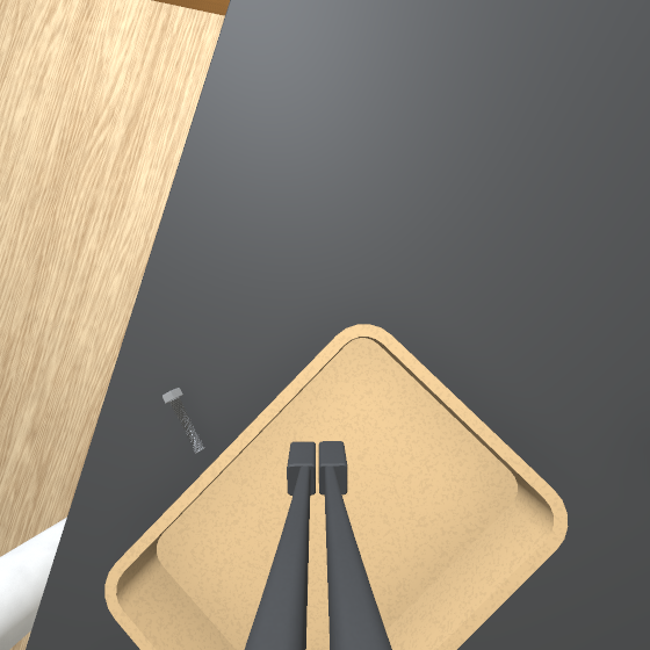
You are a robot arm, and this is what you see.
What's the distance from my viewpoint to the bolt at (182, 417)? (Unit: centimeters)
It's about 24.9 centimetres away.
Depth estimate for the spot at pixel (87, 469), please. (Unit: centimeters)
26.3 centimetres, roughly.
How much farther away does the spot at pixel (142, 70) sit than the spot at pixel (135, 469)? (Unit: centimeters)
The spot at pixel (142, 70) sits 74.8 centimetres further back.
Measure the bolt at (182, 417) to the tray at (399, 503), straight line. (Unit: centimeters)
Approximately 16.2 centimetres.
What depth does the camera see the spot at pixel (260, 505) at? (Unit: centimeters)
24.7 centimetres or so.
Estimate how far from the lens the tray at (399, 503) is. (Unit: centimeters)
Estimated at 23.9 centimetres.
